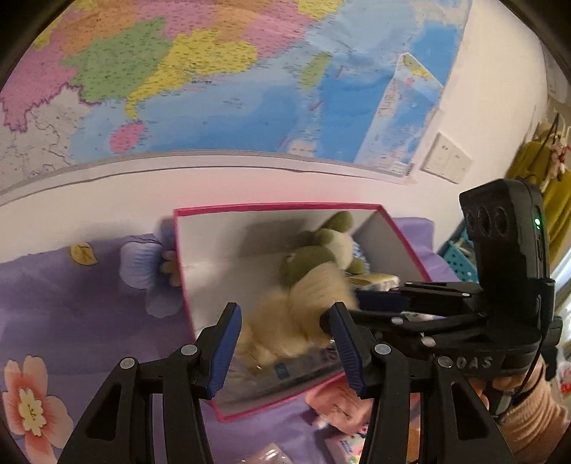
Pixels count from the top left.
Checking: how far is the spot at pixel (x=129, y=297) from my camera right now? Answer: 0.211 meters
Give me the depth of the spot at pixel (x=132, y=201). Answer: 0.189 meters
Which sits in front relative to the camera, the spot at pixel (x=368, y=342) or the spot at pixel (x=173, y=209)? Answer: the spot at pixel (x=368, y=342)
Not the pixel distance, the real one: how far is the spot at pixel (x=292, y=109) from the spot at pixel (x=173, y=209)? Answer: 0.168 meters
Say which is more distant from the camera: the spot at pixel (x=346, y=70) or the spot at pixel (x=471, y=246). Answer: the spot at pixel (x=471, y=246)
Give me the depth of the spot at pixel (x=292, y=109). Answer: 0.189 meters
